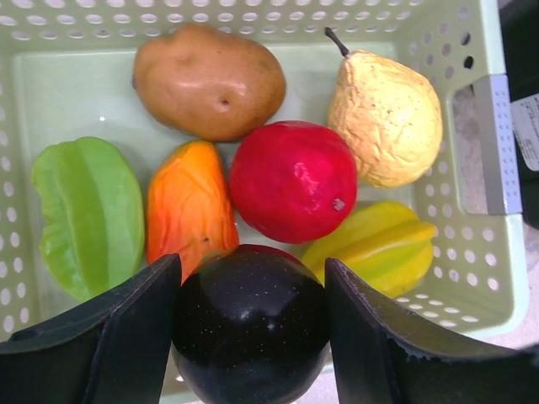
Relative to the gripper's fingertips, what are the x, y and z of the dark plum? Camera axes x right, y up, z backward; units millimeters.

(1, -16, 34)

